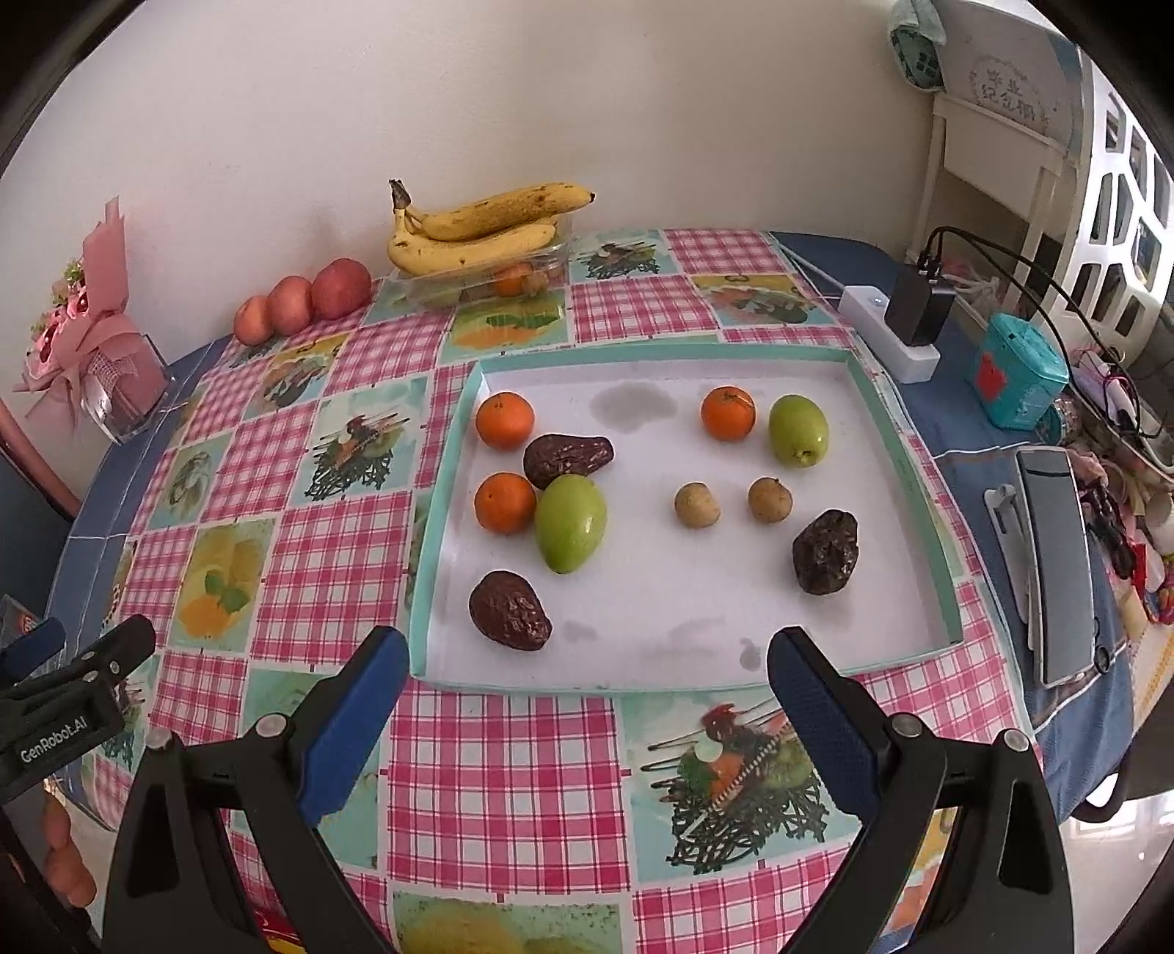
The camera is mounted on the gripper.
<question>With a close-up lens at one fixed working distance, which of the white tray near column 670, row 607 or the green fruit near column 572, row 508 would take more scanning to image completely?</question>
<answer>The white tray</answer>
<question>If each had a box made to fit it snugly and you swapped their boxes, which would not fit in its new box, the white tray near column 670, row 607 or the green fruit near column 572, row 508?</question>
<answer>The white tray</answer>
